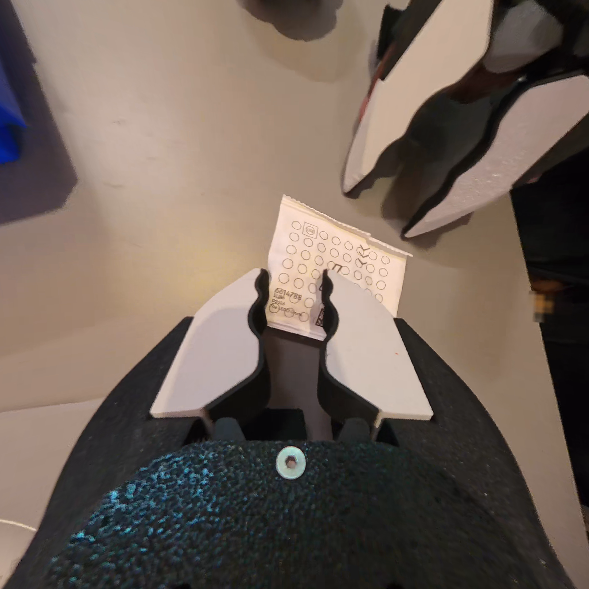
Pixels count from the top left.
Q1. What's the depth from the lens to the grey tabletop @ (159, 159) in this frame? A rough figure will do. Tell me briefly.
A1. 14 centimeters, roughly.

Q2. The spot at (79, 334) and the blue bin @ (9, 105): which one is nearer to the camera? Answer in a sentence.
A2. That would be the blue bin @ (9, 105).

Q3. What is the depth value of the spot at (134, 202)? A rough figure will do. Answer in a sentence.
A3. It's 13 centimeters away.

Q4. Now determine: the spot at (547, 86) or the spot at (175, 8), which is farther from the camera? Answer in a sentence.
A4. The spot at (175, 8) is the farther one.

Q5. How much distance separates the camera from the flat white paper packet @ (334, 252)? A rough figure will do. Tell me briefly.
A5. 16 centimeters or so.

